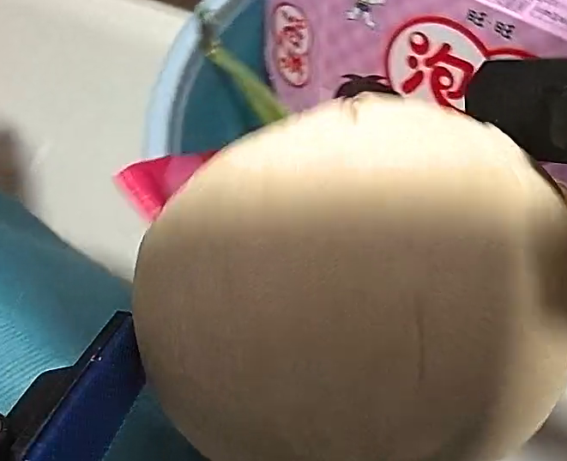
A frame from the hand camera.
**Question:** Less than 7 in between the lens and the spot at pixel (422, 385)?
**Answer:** yes

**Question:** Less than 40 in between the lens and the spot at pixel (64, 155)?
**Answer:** yes

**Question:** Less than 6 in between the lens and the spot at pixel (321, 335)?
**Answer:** yes

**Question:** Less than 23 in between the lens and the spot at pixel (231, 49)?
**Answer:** yes

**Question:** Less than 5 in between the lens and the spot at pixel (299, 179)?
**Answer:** yes

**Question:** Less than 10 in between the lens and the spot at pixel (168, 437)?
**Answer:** yes

